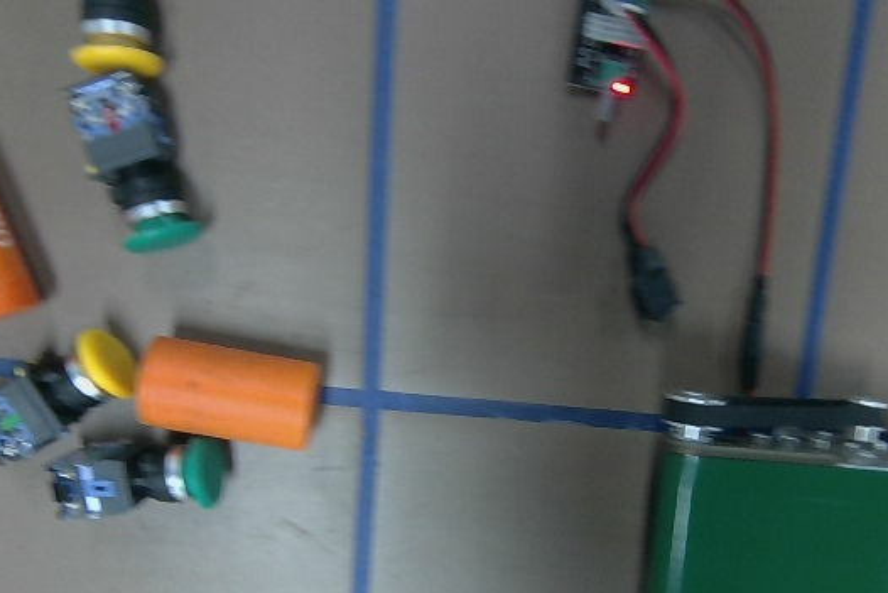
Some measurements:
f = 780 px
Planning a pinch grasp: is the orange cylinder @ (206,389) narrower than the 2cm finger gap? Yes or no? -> No
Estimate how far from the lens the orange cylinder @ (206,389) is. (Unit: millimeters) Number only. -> 378
